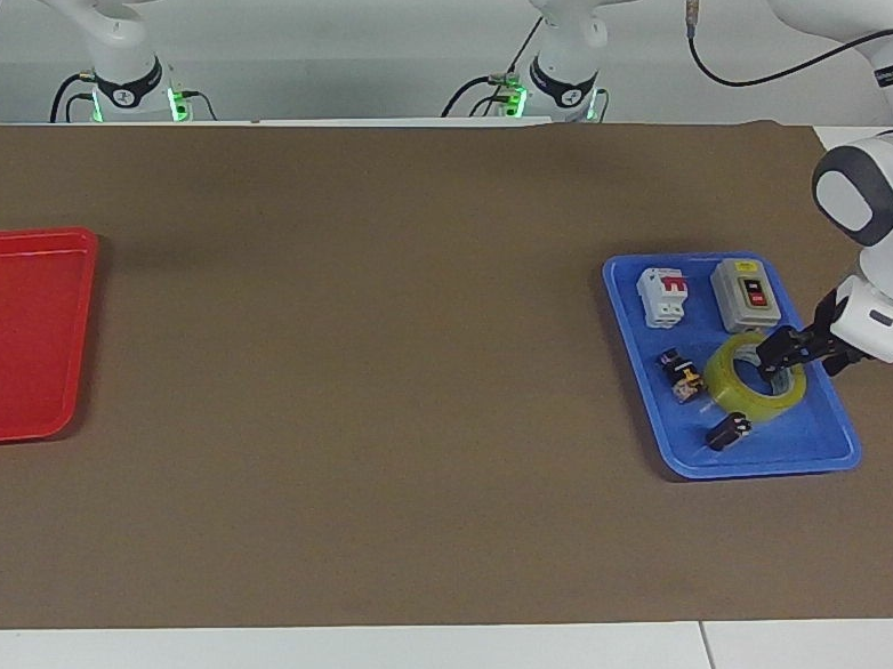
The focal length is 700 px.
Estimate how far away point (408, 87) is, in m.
1.993
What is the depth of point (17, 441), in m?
0.884
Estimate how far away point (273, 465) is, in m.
0.886
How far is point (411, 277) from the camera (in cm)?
106.2
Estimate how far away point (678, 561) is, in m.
0.828
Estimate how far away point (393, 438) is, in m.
0.911
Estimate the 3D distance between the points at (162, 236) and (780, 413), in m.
0.909
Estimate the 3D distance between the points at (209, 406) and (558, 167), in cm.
69.9
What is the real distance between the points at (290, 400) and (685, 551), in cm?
51.6
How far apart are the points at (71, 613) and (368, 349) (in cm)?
47.7
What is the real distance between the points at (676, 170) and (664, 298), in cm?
32.5
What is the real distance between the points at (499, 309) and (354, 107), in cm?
115.3
